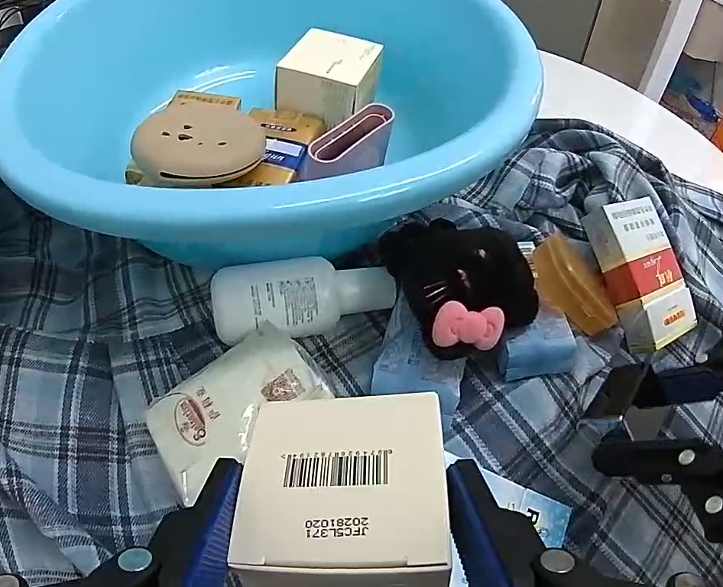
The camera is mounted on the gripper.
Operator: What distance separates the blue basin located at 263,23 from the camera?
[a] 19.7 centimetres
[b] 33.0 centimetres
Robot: b
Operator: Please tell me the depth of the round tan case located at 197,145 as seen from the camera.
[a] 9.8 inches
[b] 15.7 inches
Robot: a
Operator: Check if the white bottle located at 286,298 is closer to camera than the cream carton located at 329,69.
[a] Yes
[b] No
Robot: a
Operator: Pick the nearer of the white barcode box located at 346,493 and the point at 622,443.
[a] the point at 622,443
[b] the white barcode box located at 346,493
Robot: b
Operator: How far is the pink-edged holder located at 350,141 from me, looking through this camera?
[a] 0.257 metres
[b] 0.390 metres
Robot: a
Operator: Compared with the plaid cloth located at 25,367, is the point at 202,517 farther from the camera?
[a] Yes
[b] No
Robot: b
